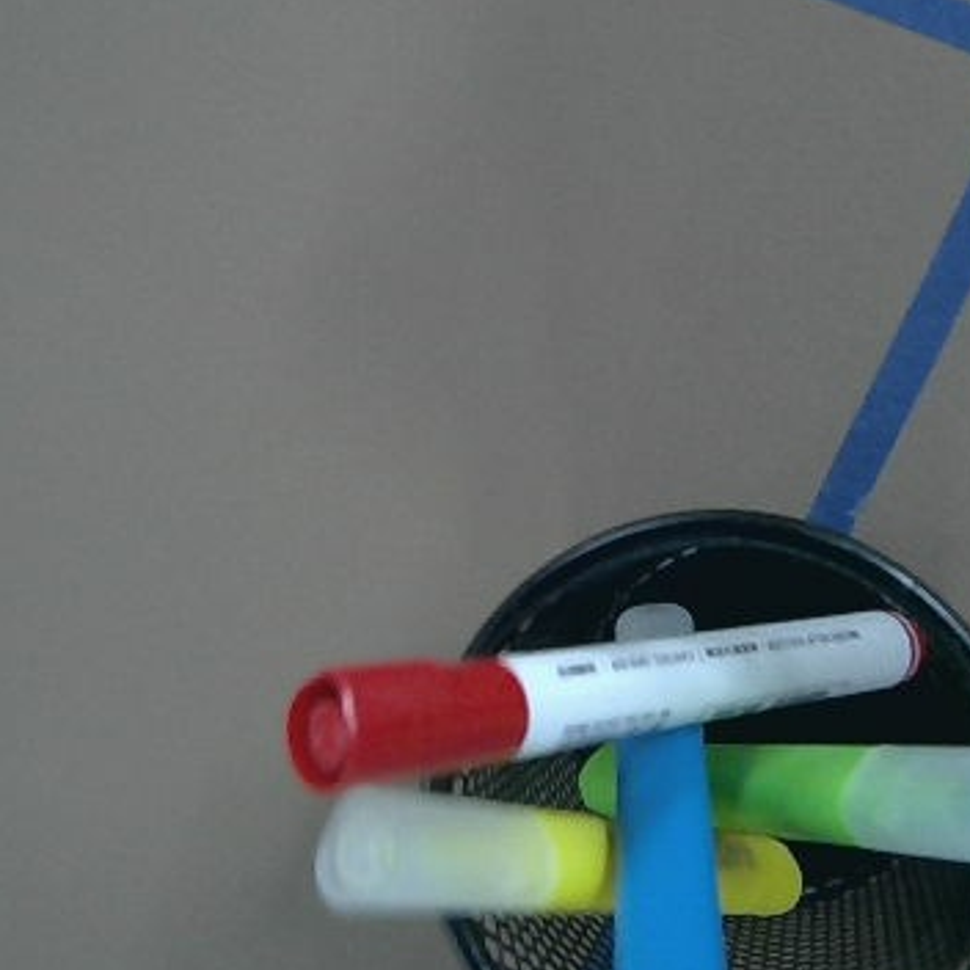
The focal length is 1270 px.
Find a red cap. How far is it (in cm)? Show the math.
Position in the image: (398, 720)
Edge pixels: (287, 737), (523, 697)
Size in the image = √((523 - 287)² + (737 - 697)²) = 239 px
Real size ≈ 2.9 cm
Distance from the camera = focal length · real size / size in the image = 1270 · 2.9 / 239 = 15.4 cm
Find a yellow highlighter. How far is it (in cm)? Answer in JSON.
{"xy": [398, 852], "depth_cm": 15.4}
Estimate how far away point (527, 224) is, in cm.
28.9
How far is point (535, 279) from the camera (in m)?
0.288
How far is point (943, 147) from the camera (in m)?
0.271
